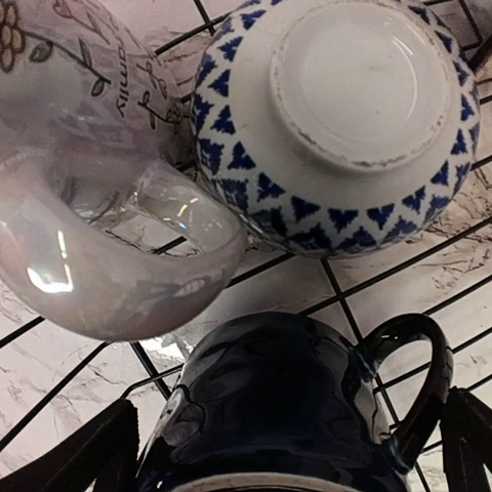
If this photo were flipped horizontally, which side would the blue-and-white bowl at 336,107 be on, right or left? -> Left
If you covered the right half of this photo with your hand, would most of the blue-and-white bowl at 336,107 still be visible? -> No
